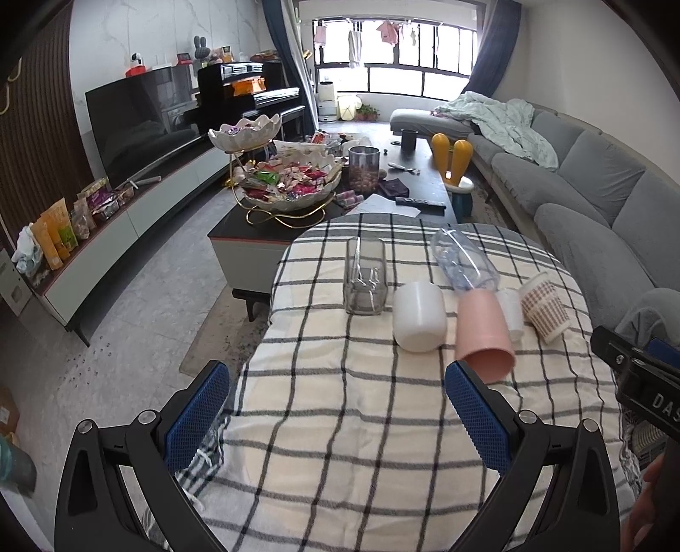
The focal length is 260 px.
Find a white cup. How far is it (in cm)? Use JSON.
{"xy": [419, 315], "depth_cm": 28.3}
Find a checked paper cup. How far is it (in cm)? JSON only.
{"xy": [542, 305], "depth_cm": 28.8}
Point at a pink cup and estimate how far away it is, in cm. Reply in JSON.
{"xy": [483, 336], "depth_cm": 24.3}
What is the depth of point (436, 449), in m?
0.222
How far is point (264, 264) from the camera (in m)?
0.703
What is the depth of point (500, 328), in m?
0.248
